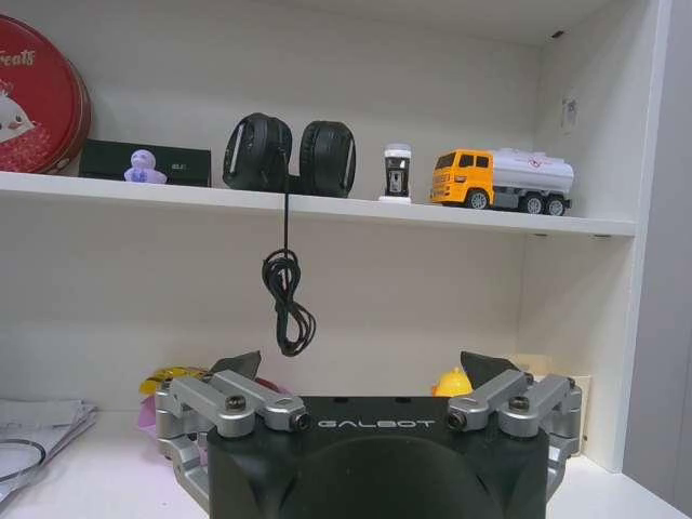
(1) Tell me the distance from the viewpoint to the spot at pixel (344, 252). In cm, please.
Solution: 72.7 cm, roughly.
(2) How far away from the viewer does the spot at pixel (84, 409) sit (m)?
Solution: Approximately 0.640 m.
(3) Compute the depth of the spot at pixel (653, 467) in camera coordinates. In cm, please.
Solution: That's 75.3 cm.
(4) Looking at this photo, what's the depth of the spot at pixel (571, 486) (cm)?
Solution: It's roughly 53.9 cm from the lens.
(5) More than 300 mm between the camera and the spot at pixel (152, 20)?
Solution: Yes
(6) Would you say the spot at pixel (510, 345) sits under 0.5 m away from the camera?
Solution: No
